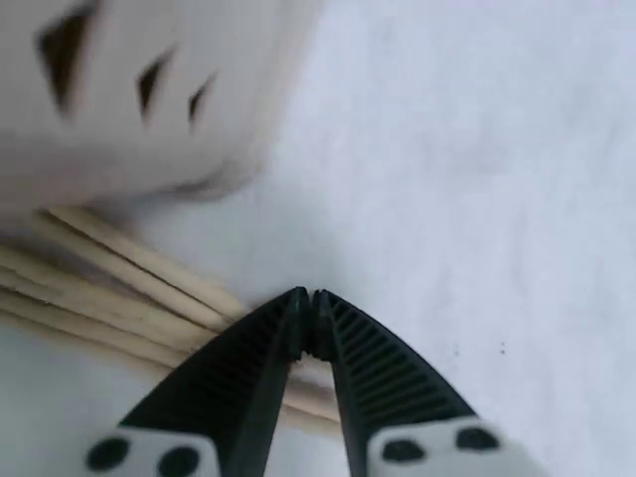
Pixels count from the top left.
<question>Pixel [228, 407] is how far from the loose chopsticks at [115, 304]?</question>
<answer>2.4 in</answer>
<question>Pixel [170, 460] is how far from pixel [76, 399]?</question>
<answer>3.4 in</answer>
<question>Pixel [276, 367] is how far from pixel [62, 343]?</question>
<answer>2.8 in</answer>
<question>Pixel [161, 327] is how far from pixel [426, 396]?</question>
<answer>3.1 in</answer>
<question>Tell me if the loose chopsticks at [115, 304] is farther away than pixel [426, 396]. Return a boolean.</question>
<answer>True</answer>
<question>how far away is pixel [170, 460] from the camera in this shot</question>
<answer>2.9 in</answer>
